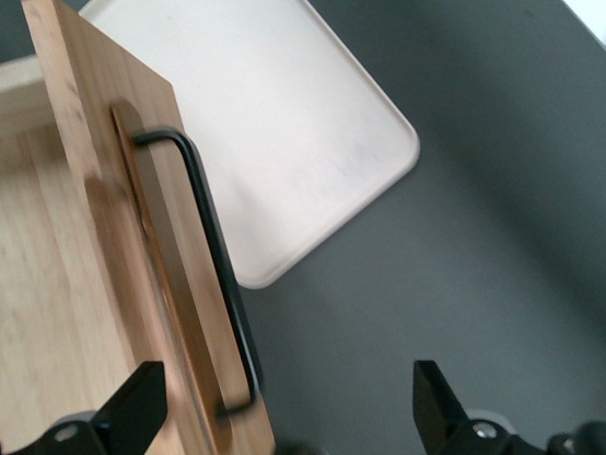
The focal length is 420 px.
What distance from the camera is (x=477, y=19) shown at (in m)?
0.458

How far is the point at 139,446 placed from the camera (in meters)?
0.121

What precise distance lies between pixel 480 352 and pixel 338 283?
0.186 metres

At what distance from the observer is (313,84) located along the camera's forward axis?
482 millimetres

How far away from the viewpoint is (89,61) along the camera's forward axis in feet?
0.645

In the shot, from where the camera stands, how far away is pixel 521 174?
47.0 centimetres

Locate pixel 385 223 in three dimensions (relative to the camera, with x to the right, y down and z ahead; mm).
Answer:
(96, -5, 489)

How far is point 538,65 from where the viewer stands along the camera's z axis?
45.6 cm

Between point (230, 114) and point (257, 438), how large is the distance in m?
0.344

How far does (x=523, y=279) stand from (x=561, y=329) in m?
0.075

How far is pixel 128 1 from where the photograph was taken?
49.2 centimetres

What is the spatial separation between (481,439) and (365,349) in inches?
16.80

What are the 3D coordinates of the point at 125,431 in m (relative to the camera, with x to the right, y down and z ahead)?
(-0.048, 0.055, 0.113)

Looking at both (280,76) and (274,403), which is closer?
(280,76)

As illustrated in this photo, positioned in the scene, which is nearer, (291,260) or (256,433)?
(256,433)

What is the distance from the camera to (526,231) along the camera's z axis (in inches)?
18.69

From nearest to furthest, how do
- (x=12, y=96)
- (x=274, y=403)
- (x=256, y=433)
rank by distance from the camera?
1. (x=12, y=96)
2. (x=256, y=433)
3. (x=274, y=403)

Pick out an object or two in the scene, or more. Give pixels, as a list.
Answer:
- handle (213, 257)
